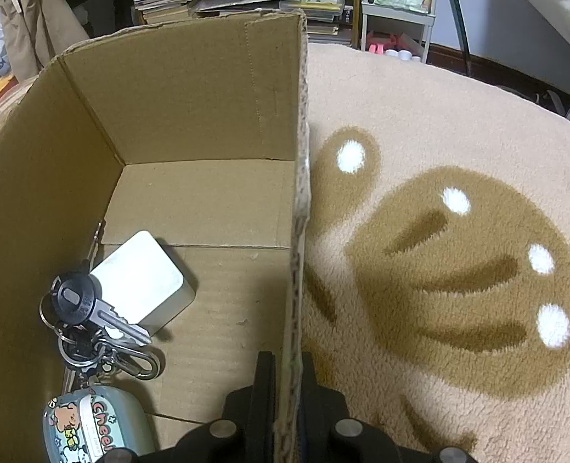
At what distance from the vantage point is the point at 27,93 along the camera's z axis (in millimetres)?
131

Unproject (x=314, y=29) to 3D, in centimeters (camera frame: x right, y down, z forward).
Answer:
(9.1, -62.9, 91.4)

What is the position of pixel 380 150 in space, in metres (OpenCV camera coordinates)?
(0.071, -0.062, 0.242)

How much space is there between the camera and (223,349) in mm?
169

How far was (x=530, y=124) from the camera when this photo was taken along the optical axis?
27.0cm

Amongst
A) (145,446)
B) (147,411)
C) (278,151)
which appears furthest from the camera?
(278,151)

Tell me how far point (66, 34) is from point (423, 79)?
113.5cm

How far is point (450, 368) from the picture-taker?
0.505 feet

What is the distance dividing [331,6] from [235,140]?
877 millimetres

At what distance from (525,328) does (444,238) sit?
77 millimetres

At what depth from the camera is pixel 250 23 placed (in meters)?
0.14

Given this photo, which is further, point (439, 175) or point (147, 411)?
point (439, 175)

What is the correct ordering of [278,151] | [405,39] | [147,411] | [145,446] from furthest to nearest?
[405,39]
[278,151]
[147,411]
[145,446]

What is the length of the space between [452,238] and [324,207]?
8.5 centimetres

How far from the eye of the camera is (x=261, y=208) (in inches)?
8.33

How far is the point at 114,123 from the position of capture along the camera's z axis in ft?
0.66

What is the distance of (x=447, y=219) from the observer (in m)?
0.20

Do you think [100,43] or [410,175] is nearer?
[100,43]

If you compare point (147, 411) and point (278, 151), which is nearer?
point (147, 411)

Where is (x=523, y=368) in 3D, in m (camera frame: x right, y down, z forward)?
(0.138, 0.073, 0.148)

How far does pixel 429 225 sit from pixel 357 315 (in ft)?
0.26

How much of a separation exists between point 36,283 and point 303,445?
165mm

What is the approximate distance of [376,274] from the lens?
18.7 centimetres
